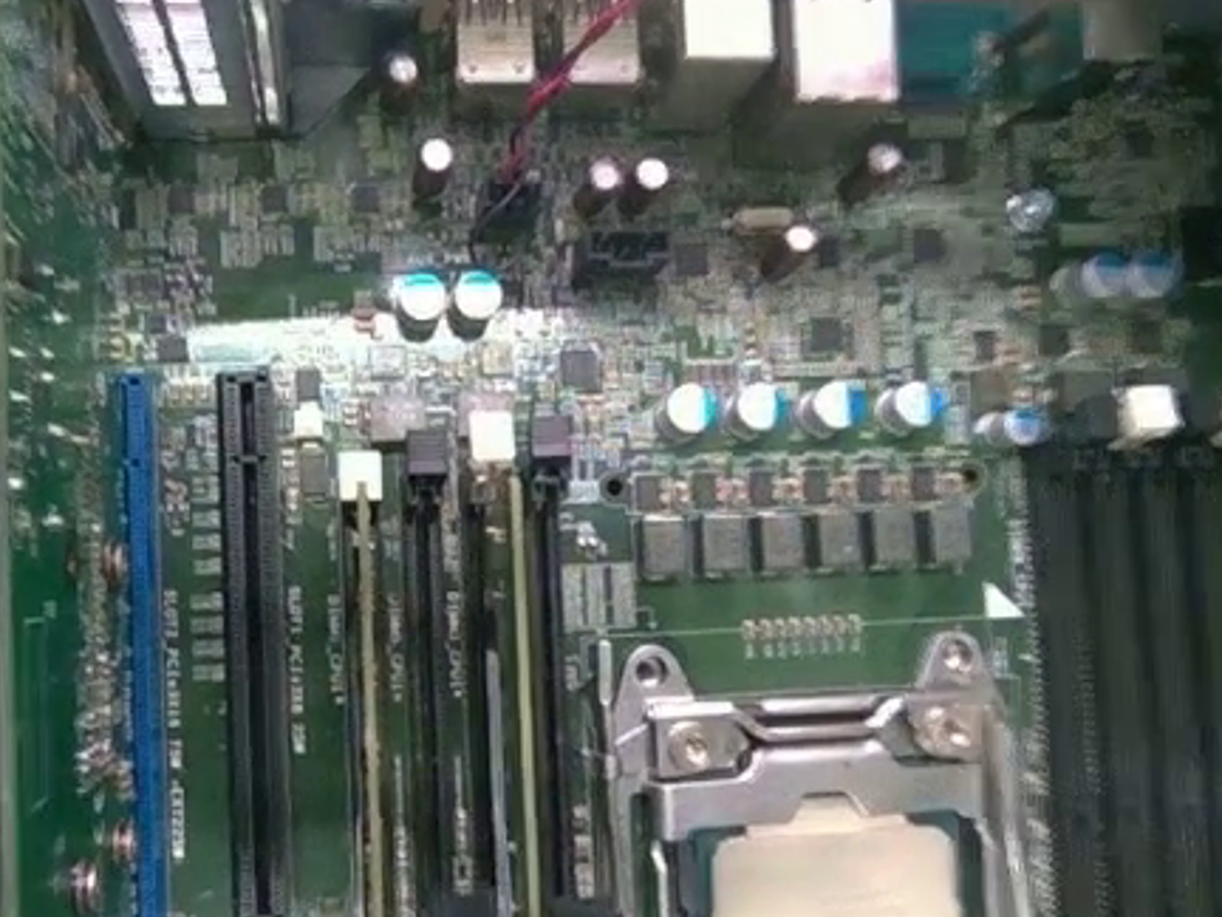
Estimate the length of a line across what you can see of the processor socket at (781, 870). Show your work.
True span ≈ 7.3 cm
Opposite edges: (617, 878), (1018, 859)
Span in the image = √((1018 − 617)² + (878 − 859)²) = 401 px
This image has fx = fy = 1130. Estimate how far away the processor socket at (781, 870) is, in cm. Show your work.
Depth = focal length × true span / span in the image = 1130 × 7.3 / 401 = 20.6 cm
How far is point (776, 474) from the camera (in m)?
0.200
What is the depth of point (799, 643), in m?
0.198
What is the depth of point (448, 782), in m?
0.189
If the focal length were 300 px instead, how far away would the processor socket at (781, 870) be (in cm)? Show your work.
Depth = focal length × true span / span in the image = 300 × 7.3 / 401 = 5.5 cm
